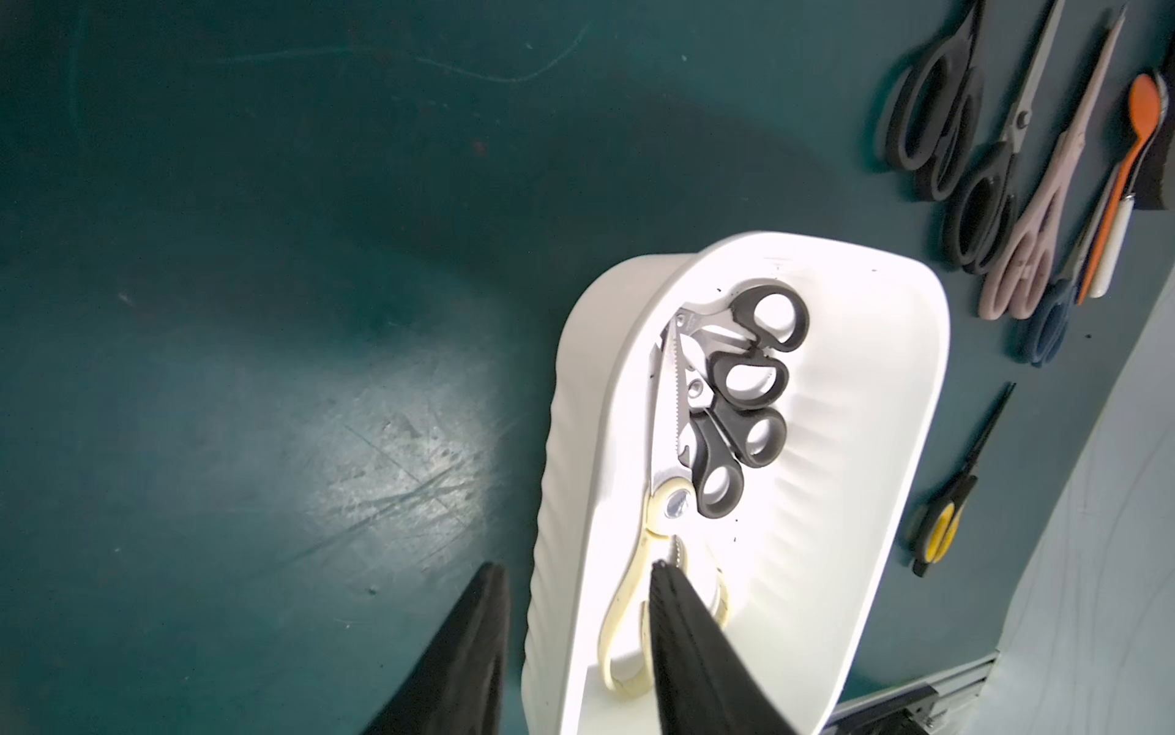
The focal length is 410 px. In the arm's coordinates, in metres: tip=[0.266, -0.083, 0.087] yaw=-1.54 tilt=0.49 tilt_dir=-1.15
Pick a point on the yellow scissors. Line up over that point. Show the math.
Yellow scissors: at (671, 522)
Where the gripper would land: (495, 441)
Gap right in the image ≈ 0.080 m
Gap up in the image ≈ -0.055 m
Image right, in the arm's axes = (cos(yaw), sin(yaw)) = (cos(-1.54), sin(-1.54)) = (0.031, -1.000)
Image up, in the arm's axes = (-sin(yaw), cos(yaw)) = (1.000, 0.031)
Move = gap right × image right + gap up × image up = 0.080 × (0.031, -1.000) + (-0.055) × (1.000, 0.031) = (-0.053, -0.082) m
New position = tip + move = (0.266, -0.083) + (-0.053, -0.082) = (0.213, -0.165) m
Length of the move = √((-0.053)² + (-0.082)²) = 0.098 m
Lined up before moving (within 0.02 m)? 0.098 ≥ 0.02, so no
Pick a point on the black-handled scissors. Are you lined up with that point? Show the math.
Black-handled scissors: at (940, 98)
Where the gripper would land: (495, 441)
Gap right in the image ≈ 0.239 m
Gap up in the image ≈ 0.134 m
Image right, in the arm's axes = (cos(yaw), sin(yaw)) = (cos(-1.54), sin(-1.54)) = (0.031, -1.000)
Image up, in the arm's axes = (-sin(yaw), cos(yaw)) = (1.000, 0.031)
Move = gap right × image right + gap up × image up = 0.239 × (0.031, -1.000) + 0.134 × (1.000, 0.031) = (0.141, -0.235) m
New position = tip + move = (0.266, -0.083) + (0.141, -0.235) = (0.407, -0.318) m
Length of the move = √(0.141² + (-0.235)²) = 0.274 m
Lined up (within 0.02 m)? 0.274 ≥ 0.02, so no
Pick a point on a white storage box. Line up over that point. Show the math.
White storage box: at (801, 542)
Where the gripper would land: (495, 441)
Gap right in the image ≈ 0.148 m
Gap up in the image ≈ -0.074 m
Image right, in the arm's axes = (cos(yaw), sin(yaw)) = (cos(-1.54), sin(-1.54)) = (0.031, -1.000)
Image up, in the arm's axes = (-sin(yaw), cos(yaw)) = (1.000, 0.031)
Move = gap right × image right + gap up × image up = 0.148 × (0.031, -1.000) + (-0.074) × (1.000, 0.031) = (-0.069, -0.150) m
New position = tip + move = (0.266, -0.083) + (-0.069, -0.150) = (0.197, -0.233) m
Length of the move = √((-0.069)² + (-0.150)²) = 0.165 m
Lined up before moving (within 0.02 m)? 0.165 ≥ 0.02, so no
